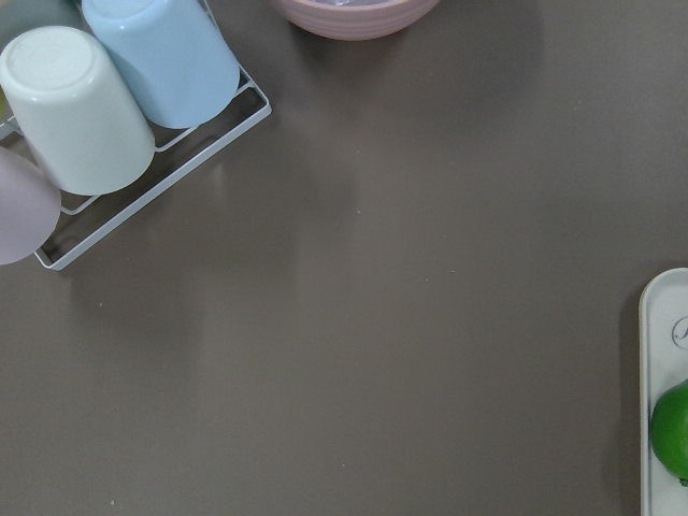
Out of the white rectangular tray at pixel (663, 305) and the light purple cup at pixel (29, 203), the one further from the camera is the white rectangular tray.
